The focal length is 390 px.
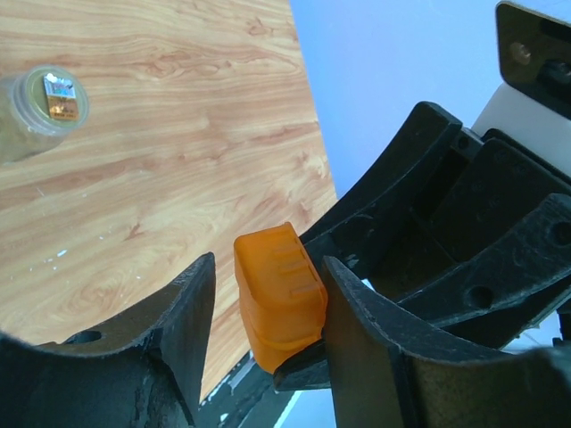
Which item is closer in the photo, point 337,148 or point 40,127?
point 40,127

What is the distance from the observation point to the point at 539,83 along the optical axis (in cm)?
15.0

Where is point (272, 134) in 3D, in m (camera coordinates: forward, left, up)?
(0.626, 0.022, 0.129)

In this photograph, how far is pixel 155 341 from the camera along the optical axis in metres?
0.070

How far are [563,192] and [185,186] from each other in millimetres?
369

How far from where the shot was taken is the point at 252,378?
0.499 meters

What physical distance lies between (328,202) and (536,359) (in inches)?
29.52

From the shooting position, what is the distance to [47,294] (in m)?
0.295

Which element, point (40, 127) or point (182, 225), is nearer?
point (40, 127)

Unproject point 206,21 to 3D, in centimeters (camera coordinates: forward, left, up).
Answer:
(51.2, 10.6, 25.7)

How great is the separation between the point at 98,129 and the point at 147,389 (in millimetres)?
345

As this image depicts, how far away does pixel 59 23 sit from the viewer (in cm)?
33.0

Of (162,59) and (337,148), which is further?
(337,148)

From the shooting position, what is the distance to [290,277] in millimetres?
134

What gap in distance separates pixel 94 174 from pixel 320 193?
47.7 centimetres

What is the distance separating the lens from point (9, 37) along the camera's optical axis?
0.293 m

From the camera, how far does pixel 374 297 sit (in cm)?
10.3
